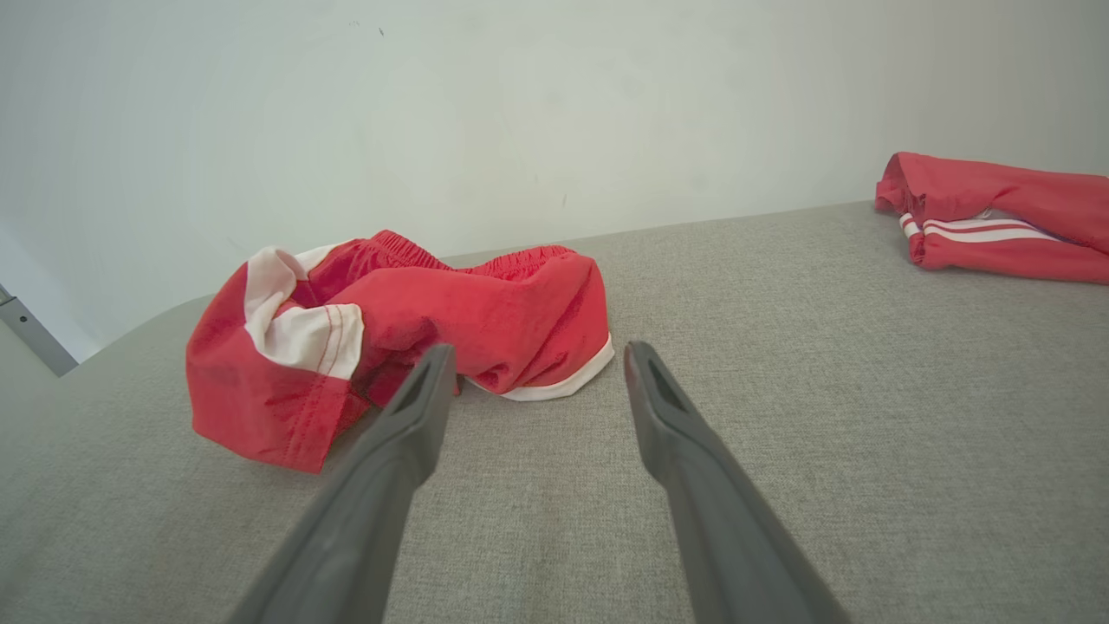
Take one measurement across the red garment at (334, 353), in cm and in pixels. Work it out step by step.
Physical size ~ 21.3 cm
Edges: (186, 375), (605, 315)
Apparent size = sqrt((605 - 186)**2 + (375 - 315)**2) = 423 px
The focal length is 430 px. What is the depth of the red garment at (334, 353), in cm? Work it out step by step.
Depth = focal length * physical size / apparent size = 430 * 21.3 / 423 = 21.7 cm
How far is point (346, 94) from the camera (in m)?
0.567
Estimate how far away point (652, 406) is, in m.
0.089
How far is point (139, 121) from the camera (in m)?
0.619
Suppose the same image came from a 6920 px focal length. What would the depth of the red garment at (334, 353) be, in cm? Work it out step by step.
Depth = focal length * physical size / apparent size = 6920 * 21.3 / 423 = 348.5 cm
